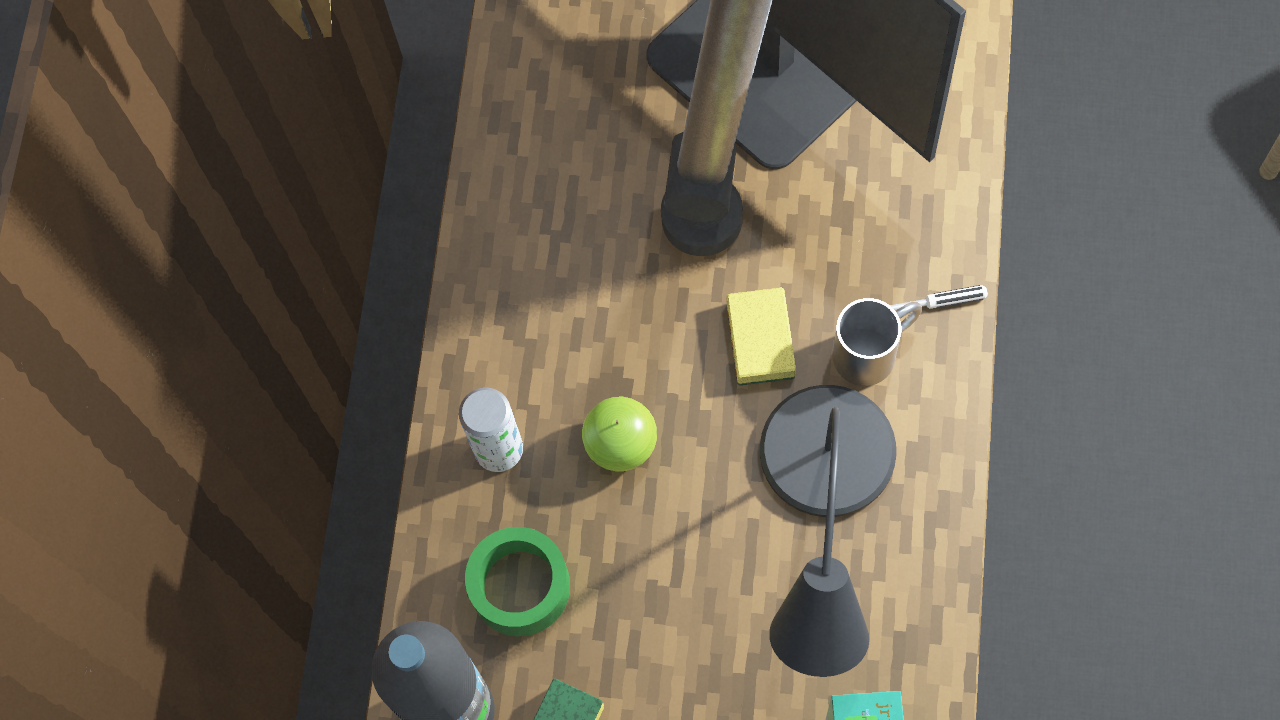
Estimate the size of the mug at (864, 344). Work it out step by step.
True size: about 9.4 cm
Opposite edges: (846, 380), (886, 303)
Size in pixels = sqrt((886 - 846)^2 + (380 - 303)^2) = 87 px
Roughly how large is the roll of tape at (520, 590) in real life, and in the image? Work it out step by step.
True size: about 11.2 cm
Opposite edges: (497, 531), (537, 631)
Size in pixels = sqrt((537 - 497)^2 + (631 - 531)^2) = 108 px
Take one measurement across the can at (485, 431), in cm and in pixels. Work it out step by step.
True size: about 5.1 cm
Opposite edges: (468, 439), (514, 420)
Size in pixels = sqrt((514 - 468)^2 + (439 - 420)^2) = 50 px
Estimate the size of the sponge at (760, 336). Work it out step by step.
True size: about 10.2 cm
Opposite edges: (754, 291), (767, 381)
Size in pixels = sqrt((767 - 754)^2 + (381 - 291)^2) = 91 px
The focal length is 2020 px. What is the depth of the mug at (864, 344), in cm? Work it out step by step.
Distance = focal length * true size / size in pixels = 2020 * 9.4 / 87 = 218.3 cm
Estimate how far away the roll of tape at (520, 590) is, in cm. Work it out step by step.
Distance = focal length * true size / size in pixels = 2020 * 11.2 / 108 = 209.5 cm
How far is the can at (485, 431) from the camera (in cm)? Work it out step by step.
Distance = focal length * true size / size in pixels = 2020 * 5.1 / 50 = 206.0 cm
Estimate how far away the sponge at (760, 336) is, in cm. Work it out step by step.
Distance = focal length * true size / size in pixels = 2020 * 10.2 / 91 = 226.4 cm
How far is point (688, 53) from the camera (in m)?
2.312
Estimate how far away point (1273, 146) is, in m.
3.088
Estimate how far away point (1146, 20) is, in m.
3.269
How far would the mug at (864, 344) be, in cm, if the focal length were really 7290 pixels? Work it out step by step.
Distance = focal length * true size / size in pixels = 7290 * 9.4 / 87 = 787.7 cm
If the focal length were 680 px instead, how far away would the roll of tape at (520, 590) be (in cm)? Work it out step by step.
Distance = focal length * true size / size in pixels = 680 * 11.2 / 108 = 70.5 cm
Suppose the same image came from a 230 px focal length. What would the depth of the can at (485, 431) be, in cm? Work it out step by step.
Distance = focal length * true size / size in pixels = 230 * 5.1 / 50 = 23.5 cm
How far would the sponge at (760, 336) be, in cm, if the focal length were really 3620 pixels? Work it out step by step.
Distance = focal length * true size / size in pixels = 3620 * 10.2 / 91 = 405.8 cm
